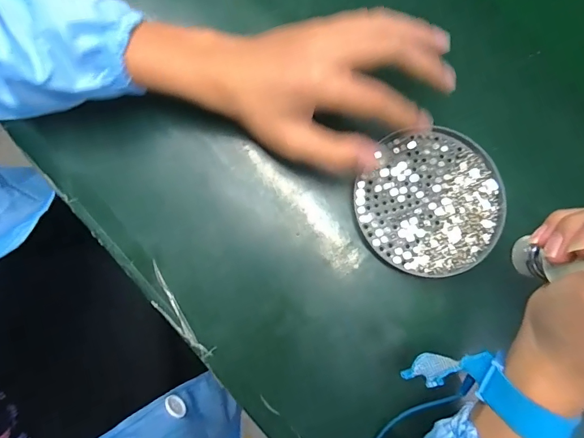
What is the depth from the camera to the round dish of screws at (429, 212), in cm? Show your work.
Opposite edges: (352, 203), (506, 203)
Real span across the line of sight ≈ 12.0 cm
Apparent span = 506 − 352 = 154 px
Focal length ≈ 390 px
Depth = focal length × real span ÷ apparent span = 390 × 12.0 ÷ 154 = 30.4 cm
